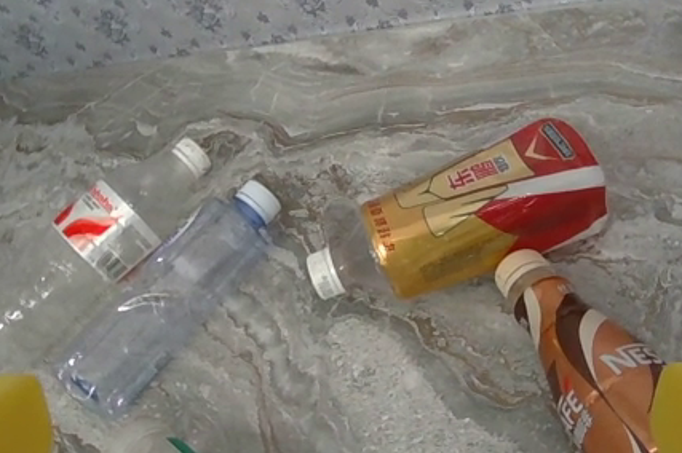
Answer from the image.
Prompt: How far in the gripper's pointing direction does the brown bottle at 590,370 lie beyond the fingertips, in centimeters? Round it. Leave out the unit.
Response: 15

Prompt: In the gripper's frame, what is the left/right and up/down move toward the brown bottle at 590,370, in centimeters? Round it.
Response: right: 12 / down: 14

